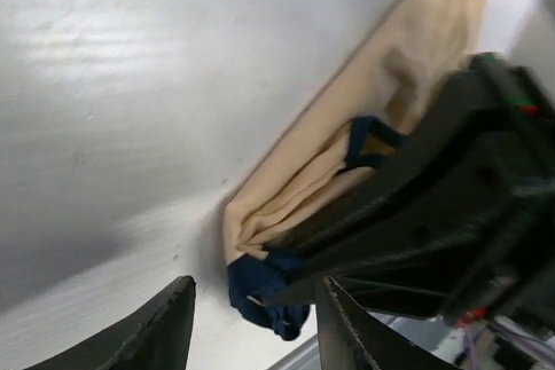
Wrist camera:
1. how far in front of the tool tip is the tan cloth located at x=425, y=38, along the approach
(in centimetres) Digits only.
11.7
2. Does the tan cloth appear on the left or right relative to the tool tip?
right
